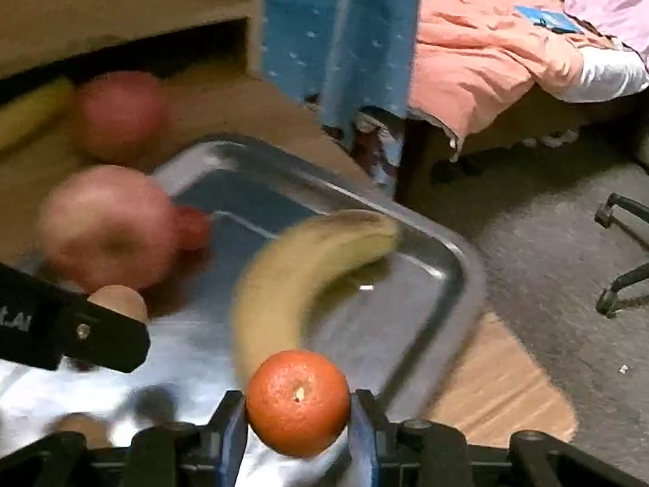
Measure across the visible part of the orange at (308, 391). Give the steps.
Real size ≈ 2.8 cm
Endpoints: (261, 439), (334, 366)
Size in pixels = sqrt((334 - 261)^2 + (439 - 366)^2) = 103 px
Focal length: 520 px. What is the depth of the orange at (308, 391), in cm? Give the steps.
Depth = focal length * real size / size in pixels = 520 * 2.8 / 103 = 14.1 cm
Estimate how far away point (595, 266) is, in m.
1.30
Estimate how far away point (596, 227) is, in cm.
140.2
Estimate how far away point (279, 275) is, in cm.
23.2
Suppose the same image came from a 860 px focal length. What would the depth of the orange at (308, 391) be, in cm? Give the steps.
Depth = focal length * real size / size in pixels = 860 * 2.8 / 103 = 23.4 cm
